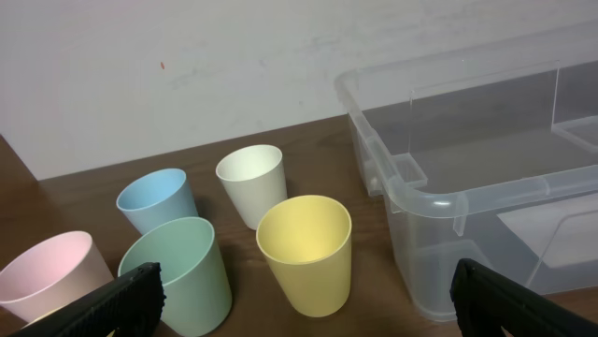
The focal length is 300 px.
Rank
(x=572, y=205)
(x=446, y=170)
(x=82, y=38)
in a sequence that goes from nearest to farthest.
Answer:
(x=572, y=205) < (x=446, y=170) < (x=82, y=38)

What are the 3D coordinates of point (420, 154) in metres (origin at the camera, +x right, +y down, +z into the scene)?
(0.169, -0.020, 0.431)

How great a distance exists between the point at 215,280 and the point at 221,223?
0.148 metres

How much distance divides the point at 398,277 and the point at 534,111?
0.329 metres

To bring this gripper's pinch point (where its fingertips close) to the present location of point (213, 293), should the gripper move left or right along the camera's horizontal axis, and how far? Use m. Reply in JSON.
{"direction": "left", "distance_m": 0.071}

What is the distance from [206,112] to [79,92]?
22.4 cm

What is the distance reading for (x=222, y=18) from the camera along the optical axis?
0.501 m

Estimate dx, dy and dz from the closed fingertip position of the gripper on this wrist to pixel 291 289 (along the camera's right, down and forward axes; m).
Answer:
(-0.006, 0.060, 0.141)

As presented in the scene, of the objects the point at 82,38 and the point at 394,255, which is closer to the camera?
the point at 394,255

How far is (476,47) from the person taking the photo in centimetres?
37.8

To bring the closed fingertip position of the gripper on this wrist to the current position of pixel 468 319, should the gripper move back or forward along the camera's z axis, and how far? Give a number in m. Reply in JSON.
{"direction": "back", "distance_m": 0.019}

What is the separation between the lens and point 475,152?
0.409 meters

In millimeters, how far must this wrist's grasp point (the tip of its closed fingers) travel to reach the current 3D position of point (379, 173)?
118

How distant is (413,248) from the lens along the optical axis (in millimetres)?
197

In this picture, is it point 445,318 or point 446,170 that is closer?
point 445,318

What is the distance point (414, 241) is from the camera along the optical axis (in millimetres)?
193

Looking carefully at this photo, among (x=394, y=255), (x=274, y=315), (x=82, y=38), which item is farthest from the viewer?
(x=82, y=38)

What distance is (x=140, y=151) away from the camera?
0.612m

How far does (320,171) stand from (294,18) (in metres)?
0.268

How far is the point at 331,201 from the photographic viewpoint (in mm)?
257

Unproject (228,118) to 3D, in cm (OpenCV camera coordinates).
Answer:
(-14.1, -9.9, 59.2)

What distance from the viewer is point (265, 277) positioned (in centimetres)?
30.5

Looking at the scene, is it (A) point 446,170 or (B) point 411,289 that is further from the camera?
(A) point 446,170

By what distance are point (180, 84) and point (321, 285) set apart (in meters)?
0.467

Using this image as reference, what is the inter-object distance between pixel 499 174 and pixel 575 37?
20.0 cm

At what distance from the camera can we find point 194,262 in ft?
0.974

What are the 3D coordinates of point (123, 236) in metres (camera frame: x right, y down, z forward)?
(-0.239, 0.090, 0.406)
